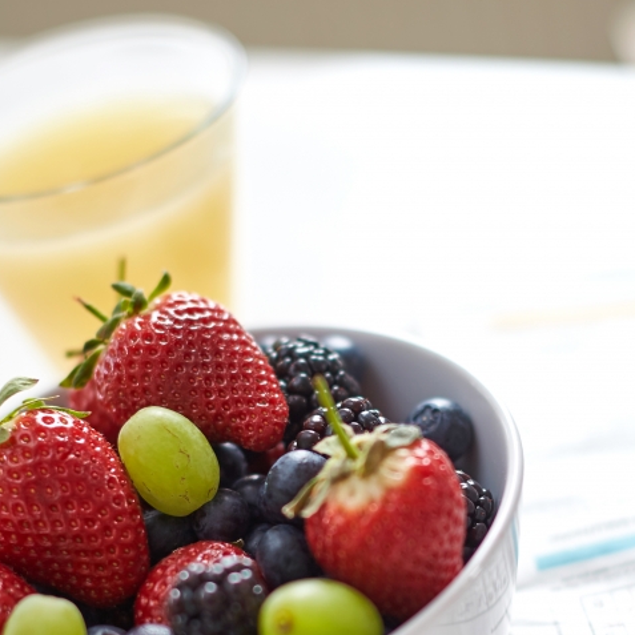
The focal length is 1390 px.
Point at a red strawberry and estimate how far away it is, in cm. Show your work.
Pixel: (385, 515)
Endpoints: (321, 381), (423, 605)
Size in the image = sqrt((423 - 321)^2 + (605 - 381)^2) = 246 px
Real size: about 4.9 cm
Depth = focal length * real size / size in the image = 1390 * 4.9 / 246 = 27.7 cm
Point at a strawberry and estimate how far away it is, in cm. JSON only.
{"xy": [52, 501], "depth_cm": 29.4}
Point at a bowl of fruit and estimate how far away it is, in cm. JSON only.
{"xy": [207, 583], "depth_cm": 27.3}
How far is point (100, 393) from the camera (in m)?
0.325
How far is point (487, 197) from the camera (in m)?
0.545
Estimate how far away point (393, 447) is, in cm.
28.0
